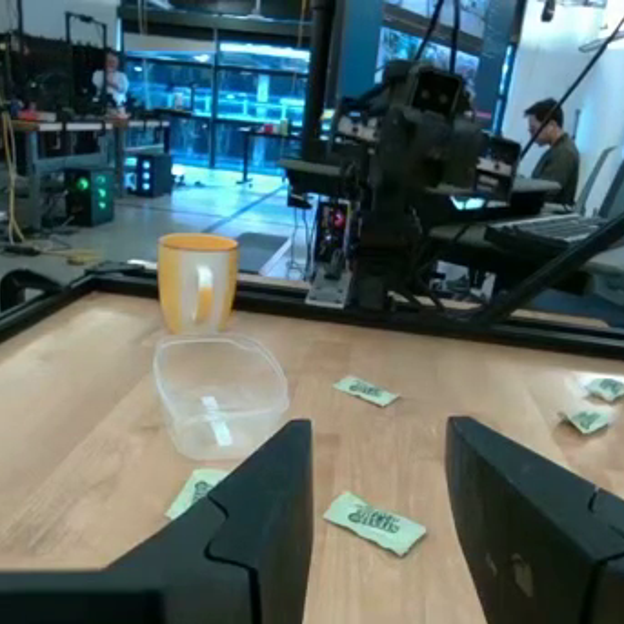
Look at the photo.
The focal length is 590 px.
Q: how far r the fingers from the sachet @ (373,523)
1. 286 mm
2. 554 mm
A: 1. 286 mm
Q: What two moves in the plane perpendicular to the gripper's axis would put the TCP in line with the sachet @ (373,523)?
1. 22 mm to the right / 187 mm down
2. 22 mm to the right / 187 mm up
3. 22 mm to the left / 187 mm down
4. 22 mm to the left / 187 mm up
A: 1. 22 mm to the right / 187 mm down
